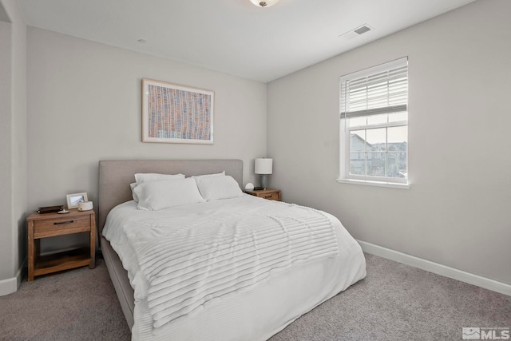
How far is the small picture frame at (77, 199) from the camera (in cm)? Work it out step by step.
Edge pixels: (66, 201), (88, 199)
Physical size ≈ 24.4 cm
Size in the image = √((88 - 66)² + (201 - 199)²) = 22 px
Focal length ≈ 240 px
Depth = focal length · physical size / size in the image = 240 · 24.4 / 22 = 266.2 cm
